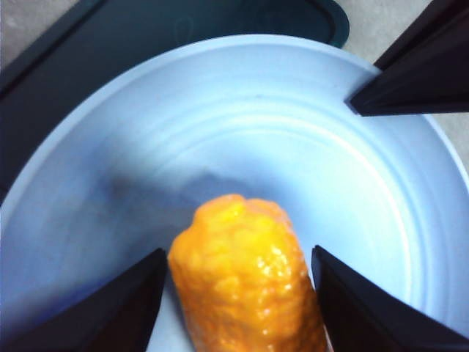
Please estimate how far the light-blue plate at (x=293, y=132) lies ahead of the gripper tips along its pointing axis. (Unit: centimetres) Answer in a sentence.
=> Only counting the approach direction, the light-blue plate at (x=293, y=132) is forward of the fingertip plane by 4.2 cm.
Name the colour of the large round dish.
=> Light blue
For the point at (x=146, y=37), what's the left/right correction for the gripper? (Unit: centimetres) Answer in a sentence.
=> The lateral offset of the point at (x=146, y=37) from the gripper fingertips is 6.8 cm to the left.
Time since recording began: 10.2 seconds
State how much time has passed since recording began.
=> 10.2 seconds
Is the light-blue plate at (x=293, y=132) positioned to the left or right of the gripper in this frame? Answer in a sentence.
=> To grasp the light-blue plate at (x=293, y=132), the jaws have to slide right.
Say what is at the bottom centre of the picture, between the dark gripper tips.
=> It is a shiny, bumpy yellow-orange object that looks like a piece of toy food.
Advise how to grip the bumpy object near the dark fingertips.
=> Hold it gently by its opposite sides
